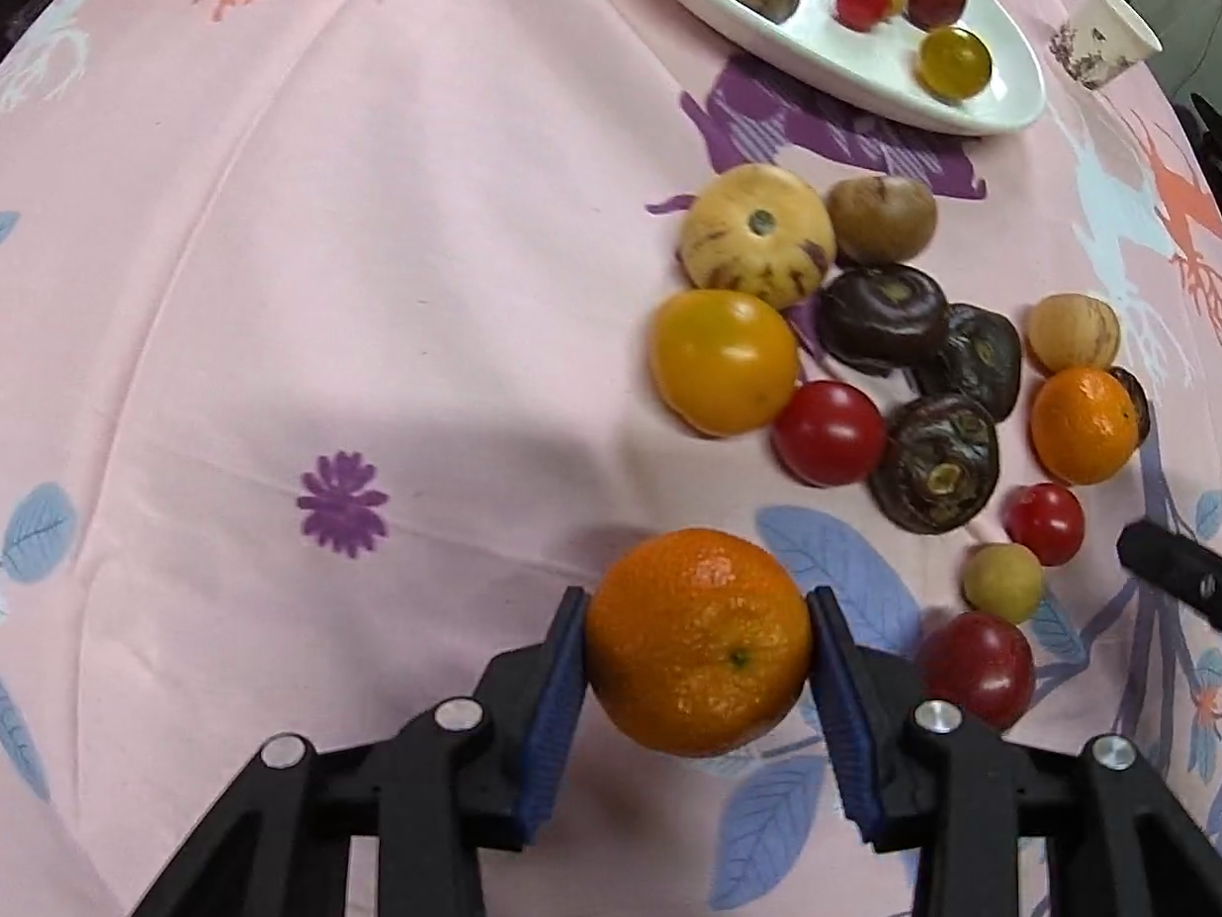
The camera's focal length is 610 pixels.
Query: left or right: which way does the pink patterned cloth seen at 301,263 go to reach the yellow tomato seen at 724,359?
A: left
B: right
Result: B
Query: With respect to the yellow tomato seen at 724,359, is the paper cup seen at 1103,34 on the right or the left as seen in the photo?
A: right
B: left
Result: A
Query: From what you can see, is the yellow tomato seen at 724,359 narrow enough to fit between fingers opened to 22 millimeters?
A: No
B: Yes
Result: A
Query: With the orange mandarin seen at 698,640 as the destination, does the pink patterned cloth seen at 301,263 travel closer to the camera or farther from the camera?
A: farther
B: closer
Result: B
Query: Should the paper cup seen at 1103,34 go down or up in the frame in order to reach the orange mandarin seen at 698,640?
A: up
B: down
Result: B
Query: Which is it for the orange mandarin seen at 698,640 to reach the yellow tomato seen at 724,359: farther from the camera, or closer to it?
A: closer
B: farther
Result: B
